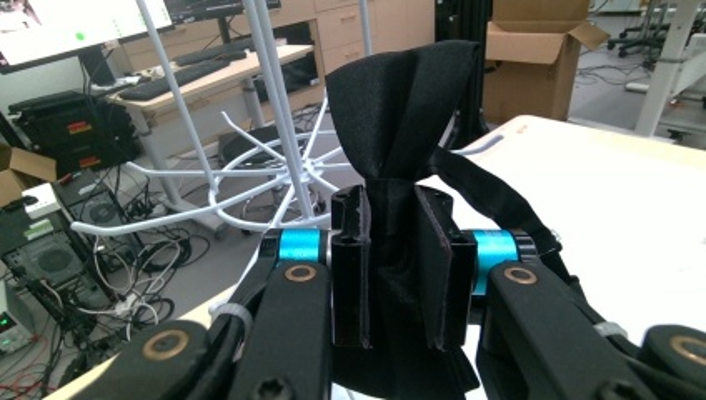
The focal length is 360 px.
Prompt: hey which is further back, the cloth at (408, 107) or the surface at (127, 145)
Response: The surface at (127, 145).

